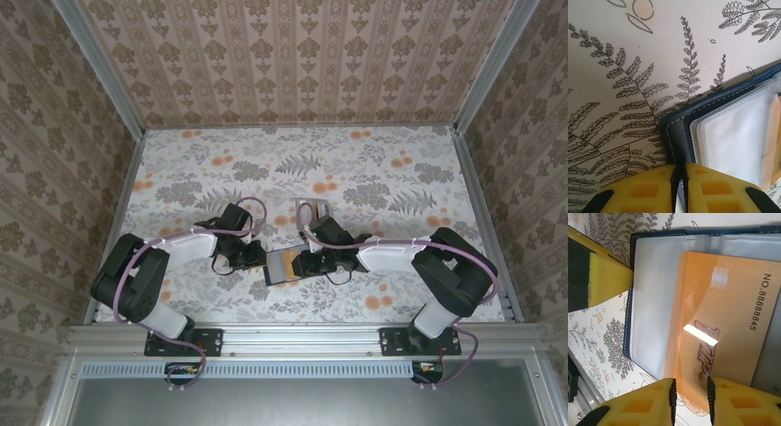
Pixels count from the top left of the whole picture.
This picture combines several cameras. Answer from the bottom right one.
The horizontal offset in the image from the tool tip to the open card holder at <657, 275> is 2.4 cm left.
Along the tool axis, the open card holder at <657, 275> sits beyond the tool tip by 5.9 cm.
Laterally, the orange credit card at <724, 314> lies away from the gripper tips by 1.7 cm right.
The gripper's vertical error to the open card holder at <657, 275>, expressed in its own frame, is 4.7 cm up.
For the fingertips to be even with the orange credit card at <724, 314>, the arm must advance 1.6 cm.
